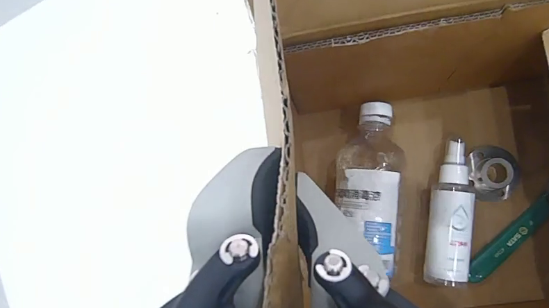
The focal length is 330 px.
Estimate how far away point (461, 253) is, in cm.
28.1
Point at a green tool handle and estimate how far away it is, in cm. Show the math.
Location: (495, 252)
Opposite edges: (469, 277), (548, 201)
Apparent span = sqrt((548 - 469)**2 + (277 - 201)**2) = 110 px
Physical span ~ 10.2 cm
Depth = focal length * physical span / apparent span = 330 * 10.2 / 110 = 30.6 cm
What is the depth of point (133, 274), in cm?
38.9
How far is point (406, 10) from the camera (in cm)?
19.1
